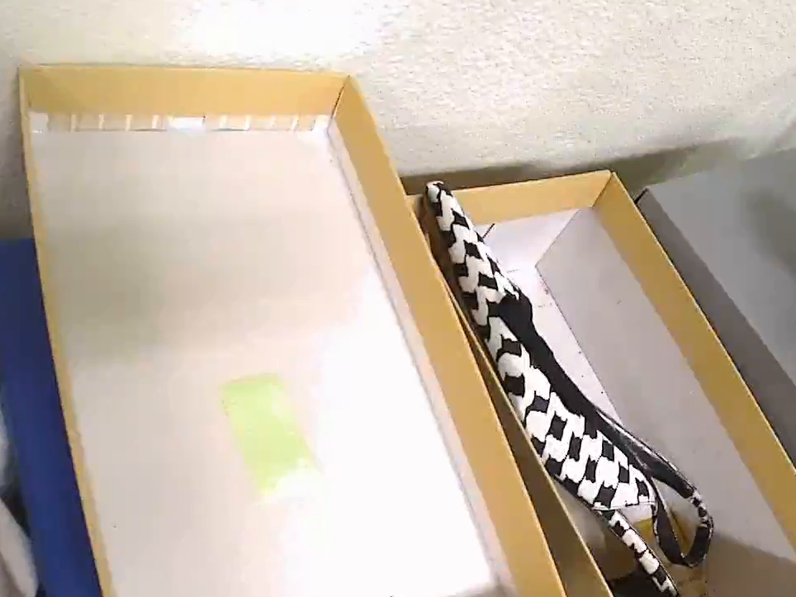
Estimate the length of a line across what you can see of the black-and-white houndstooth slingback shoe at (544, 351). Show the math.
Actual span ≈ 23.5 cm
Endpoints: (443, 185), (671, 561)
Span in the image = √((671 - 443)² + (561 - 185)²) = 440 px
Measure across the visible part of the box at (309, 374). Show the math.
Actual span ≈ 15.7 cm
Endpoints: (70, 440), (462, 333)
Span in the image = √((462 - 70)² + (440 - 333)²) = 406 px
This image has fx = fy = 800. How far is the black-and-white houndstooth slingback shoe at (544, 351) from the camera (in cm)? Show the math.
Distance = focal length · actual span / span in the image = 800 · 23.5 / 440 = 42.7 cm
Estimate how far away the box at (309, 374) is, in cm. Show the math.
Distance = focal length · actual span / span in the image = 800 · 15.7 / 406 = 30.9 cm
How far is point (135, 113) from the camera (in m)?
0.341
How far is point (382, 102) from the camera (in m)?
0.414
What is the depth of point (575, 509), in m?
0.402
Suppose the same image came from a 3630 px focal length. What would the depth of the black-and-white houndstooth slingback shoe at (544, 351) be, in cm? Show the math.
Distance = focal length · actual span / span in the image = 3630 · 23.5 / 440 = 193.9 cm
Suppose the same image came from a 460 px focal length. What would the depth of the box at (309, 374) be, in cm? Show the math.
Distance = focal length · actual span / span in the image = 460 · 15.7 / 406 = 17.8 cm
